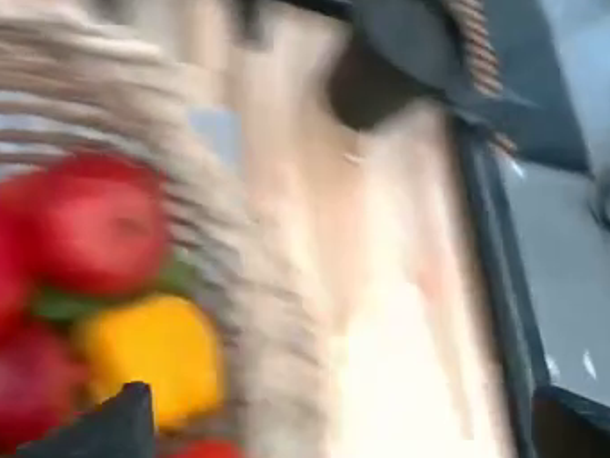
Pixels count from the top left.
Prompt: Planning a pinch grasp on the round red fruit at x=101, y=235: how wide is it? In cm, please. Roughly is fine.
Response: 7

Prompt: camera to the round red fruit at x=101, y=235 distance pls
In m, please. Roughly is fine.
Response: 0.28

